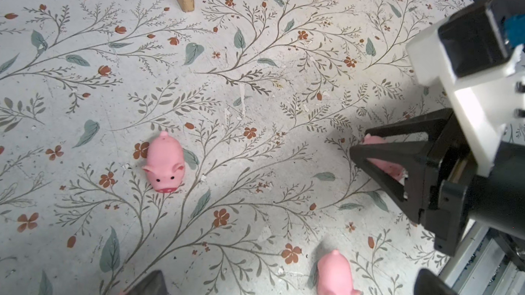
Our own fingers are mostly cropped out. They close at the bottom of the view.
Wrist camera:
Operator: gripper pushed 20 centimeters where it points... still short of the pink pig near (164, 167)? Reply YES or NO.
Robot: NO
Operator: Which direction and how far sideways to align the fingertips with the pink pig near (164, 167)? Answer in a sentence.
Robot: The arm's lateral step to align the jaws with the pink pig near (164, 167) is 105 millimeters to the left.
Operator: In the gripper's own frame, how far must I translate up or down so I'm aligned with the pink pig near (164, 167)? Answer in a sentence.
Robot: In gripper coordinates, the vertical correction needed to align with the pink pig near (164, 167) is 28 millimeters down.
